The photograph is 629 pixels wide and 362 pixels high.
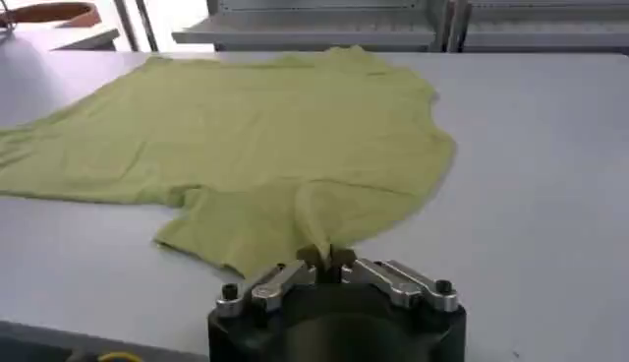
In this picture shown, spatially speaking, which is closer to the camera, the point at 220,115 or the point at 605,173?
the point at 605,173

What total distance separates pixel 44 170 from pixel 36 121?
0.490 feet

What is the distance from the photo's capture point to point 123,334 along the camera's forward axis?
0.190m

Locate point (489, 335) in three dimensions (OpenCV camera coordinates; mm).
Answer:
(96, 83, 181)

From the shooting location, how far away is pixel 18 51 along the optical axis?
0.748m

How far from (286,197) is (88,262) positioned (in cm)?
15.5

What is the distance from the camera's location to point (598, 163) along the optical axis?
0.308 m

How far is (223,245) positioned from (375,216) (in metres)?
0.119

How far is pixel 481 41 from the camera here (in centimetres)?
95.9

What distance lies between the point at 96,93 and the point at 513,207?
1.930ft

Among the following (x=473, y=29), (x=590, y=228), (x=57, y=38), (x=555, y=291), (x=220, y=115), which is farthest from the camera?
(x=473, y=29)

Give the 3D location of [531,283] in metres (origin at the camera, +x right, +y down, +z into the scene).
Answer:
(0.137, 0.062, 0.207)

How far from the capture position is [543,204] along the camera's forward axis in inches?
10.50

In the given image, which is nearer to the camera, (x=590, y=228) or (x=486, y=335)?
(x=486, y=335)

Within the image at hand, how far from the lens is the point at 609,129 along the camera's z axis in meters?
0.359

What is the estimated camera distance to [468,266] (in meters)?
0.220

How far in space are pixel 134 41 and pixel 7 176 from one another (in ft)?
6.195

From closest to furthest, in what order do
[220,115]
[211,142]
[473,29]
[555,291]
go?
[555,291]
[211,142]
[220,115]
[473,29]

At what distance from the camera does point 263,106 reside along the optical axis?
1.453 ft

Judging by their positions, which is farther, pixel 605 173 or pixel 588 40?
pixel 588 40

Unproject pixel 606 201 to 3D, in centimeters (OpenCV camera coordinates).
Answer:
(23.8, 1.1, 26.6)

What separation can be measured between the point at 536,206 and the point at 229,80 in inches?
18.16

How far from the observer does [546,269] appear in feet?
0.708
